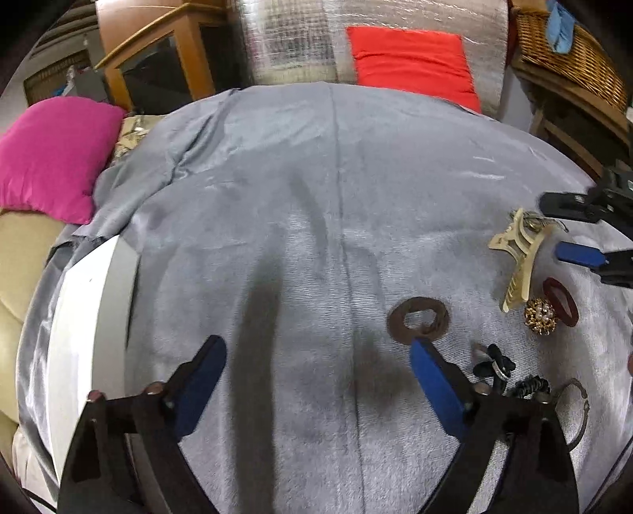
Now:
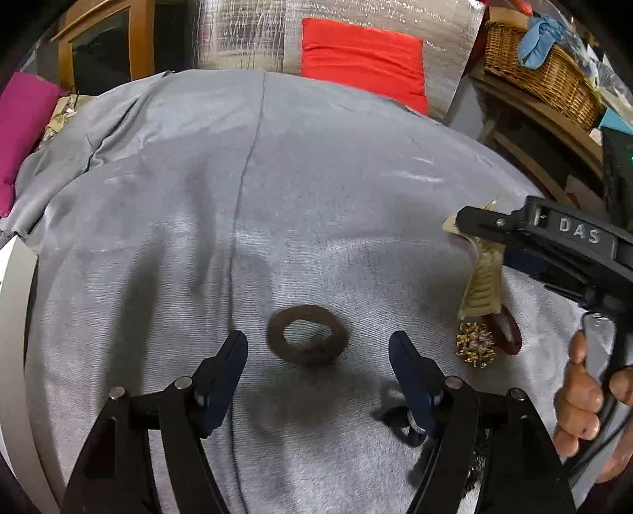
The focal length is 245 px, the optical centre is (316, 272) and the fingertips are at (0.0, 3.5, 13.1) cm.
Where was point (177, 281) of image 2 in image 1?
[301, 268]
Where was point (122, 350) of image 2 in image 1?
[253, 328]
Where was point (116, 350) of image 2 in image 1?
[246, 329]
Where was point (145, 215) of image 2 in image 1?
[254, 216]
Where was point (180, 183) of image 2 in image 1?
[282, 188]
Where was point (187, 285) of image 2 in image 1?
[310, 271]
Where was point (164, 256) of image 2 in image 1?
[285, 249]
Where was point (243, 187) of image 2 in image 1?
[340, 191]
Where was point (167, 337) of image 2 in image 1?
[295, 313]
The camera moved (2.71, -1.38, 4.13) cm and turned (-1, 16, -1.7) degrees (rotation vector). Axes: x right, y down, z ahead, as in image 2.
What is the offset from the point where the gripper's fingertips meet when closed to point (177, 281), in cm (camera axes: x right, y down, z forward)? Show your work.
Same point in image 1: (301, 268)
Lens distortion: too large to triangulate
Depth by eye ≈ 14.7 cm
Right of the camera ≈ -9.4 cm
Down from the camera ≈ 0.6 cm
From the fingertips = (right, down, depth) - fingertips = (-9.4, 0.6, 14.7) - (0.0, 3.5, 13.1) = (-9.4, -2.9, 1.6) cm
Would closing now pinch that exact spot? no
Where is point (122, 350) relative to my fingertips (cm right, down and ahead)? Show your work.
Same point in image 1: (253, 328)
Lens distortion: too large to triangulate
Depth by eye ≈ 11.3 cm
Right of the camera ≈ -12.3 cm
Down from the camera ≈ 5.0 cm
From the fingertips = (right, down, depth) - fingertips = (-12.3, 5.0, 11.3) - (0.0, 3.5, 13.1) = (-12.3, 1.5, -1.8) cm
Would closing now pinch that exact spot? no
